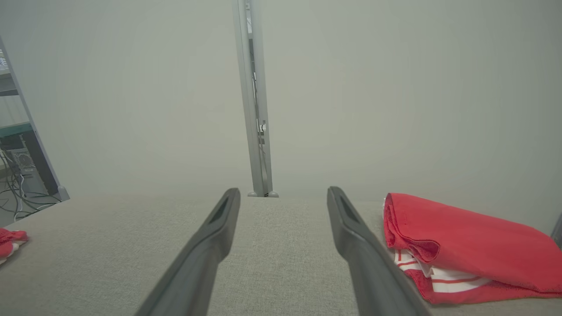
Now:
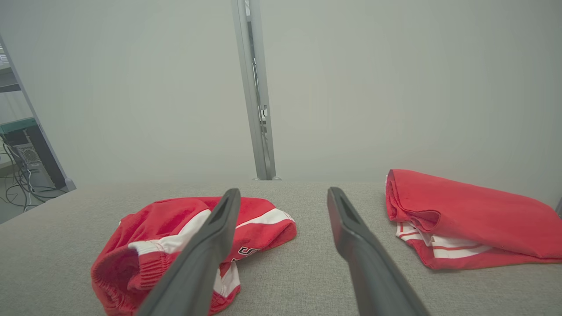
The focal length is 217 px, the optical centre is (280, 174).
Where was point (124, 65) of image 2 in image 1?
[124, 75]
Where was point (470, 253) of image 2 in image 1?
[470, 286]
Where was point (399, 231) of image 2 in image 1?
[397, 260]
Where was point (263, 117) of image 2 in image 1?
[261, 129]
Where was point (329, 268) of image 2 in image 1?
[324, 300]
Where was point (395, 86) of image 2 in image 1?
[393, 105]
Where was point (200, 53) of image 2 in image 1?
[200, 67]
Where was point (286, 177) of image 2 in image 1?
[282, 194]
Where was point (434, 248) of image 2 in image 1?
[432, 281]
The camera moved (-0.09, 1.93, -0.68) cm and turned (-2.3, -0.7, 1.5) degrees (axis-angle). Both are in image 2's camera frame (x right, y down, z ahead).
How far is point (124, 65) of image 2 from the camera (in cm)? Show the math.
Match in image 1: (124, 75)
Lens distortion: small
With the camera's turn undone = (124, 75) rotated by (2.3, 0.7, -1.5) degrees = (122, 69)
Parallax in y = 69 - 65 = 4 px, too small to triangulate
Depth by eye ~ 72.4 cm
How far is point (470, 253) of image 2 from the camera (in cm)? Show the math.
Match in image 1: (470, 286)
Lens distortion: too large to triangulate
Depth by eye ~ 23.6 cm
